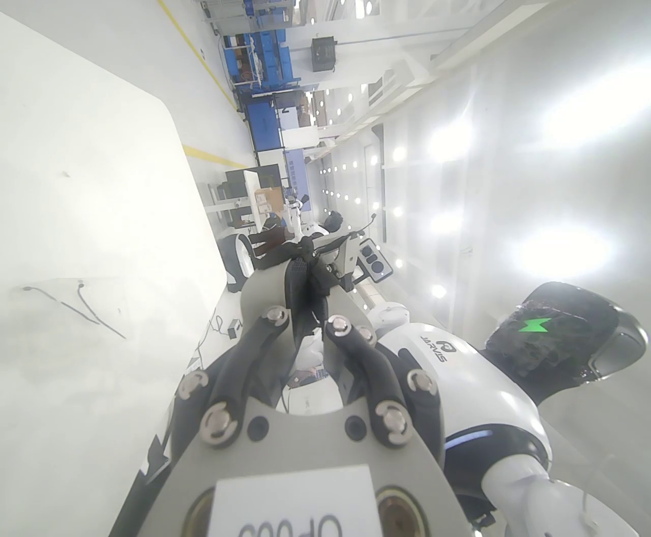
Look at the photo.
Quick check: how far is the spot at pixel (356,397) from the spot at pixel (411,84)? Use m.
6.210
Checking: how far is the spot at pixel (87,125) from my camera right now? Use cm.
37.3
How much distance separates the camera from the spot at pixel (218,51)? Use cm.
432.1
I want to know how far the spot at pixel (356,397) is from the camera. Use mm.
75
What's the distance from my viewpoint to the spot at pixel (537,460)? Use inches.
13.3
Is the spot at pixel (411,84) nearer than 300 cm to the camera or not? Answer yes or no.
No
